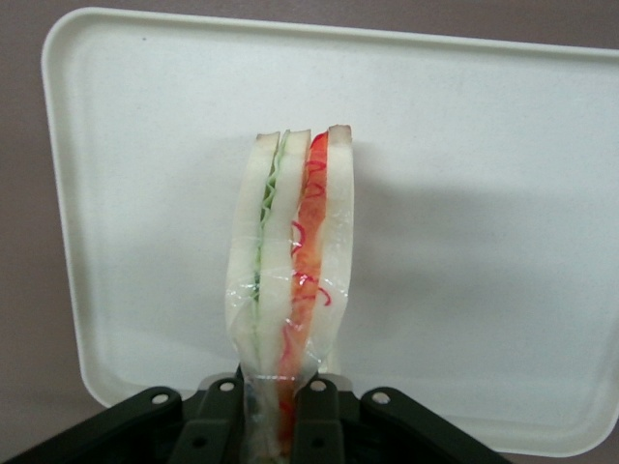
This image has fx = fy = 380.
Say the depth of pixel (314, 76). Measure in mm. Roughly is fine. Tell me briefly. Close to 212 millimeters.
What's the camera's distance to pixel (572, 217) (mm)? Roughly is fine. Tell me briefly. Estimated at 229 millimeters.
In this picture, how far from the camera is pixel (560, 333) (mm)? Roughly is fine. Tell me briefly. It's 253 millimeters away.
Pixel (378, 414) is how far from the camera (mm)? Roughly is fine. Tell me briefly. It's roughly 103 millimeters from the lens.
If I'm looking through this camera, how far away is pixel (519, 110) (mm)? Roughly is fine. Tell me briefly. It's about 213 millimeters away.
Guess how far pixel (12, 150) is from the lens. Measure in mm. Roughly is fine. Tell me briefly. 234 millimeters, roughly.
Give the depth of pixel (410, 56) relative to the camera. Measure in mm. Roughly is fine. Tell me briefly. I'd estimate 207 millimeters.
